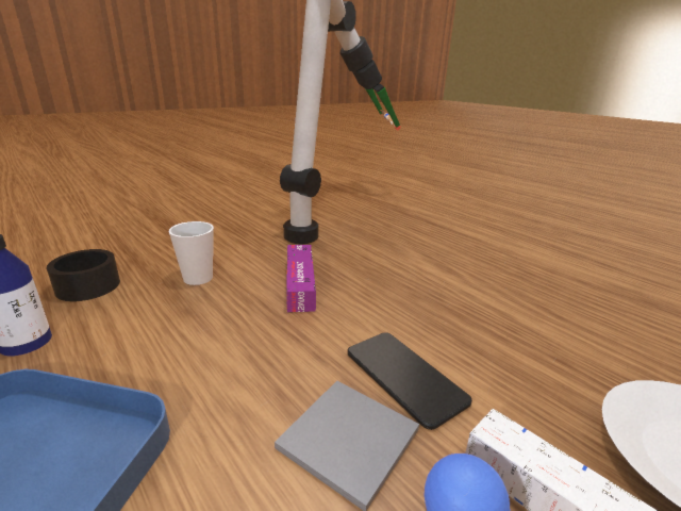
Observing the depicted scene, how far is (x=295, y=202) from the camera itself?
2.742ft

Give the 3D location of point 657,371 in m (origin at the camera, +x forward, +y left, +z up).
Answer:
(0.525, -0.419, -0.153)

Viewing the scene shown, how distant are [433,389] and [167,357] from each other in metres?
0.341

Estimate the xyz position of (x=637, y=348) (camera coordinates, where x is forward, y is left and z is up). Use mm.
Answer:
(567, -425, -133)

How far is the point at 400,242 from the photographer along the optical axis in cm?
88.8

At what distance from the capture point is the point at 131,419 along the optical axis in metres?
0.422

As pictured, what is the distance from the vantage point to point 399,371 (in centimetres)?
49.7

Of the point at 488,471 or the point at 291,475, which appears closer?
the point at 488,471

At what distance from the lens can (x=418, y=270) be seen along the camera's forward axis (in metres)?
0.764

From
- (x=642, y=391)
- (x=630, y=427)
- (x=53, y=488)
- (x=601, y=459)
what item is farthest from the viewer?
(x=642, y=391)

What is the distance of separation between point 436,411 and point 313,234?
0.502 m

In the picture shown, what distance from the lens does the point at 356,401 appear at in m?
0.448

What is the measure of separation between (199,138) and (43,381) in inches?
68.86

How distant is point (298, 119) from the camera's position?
30.94 inches

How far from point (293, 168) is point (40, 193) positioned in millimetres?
809

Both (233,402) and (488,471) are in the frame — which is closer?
(488,471)

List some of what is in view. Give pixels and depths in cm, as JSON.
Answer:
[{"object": "cup", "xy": [194, 250], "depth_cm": 65.3}, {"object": "tile", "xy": [348, 443], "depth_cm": 39.8}, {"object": "box", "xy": [300, 279], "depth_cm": 63.9}]

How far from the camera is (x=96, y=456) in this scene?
0.383m
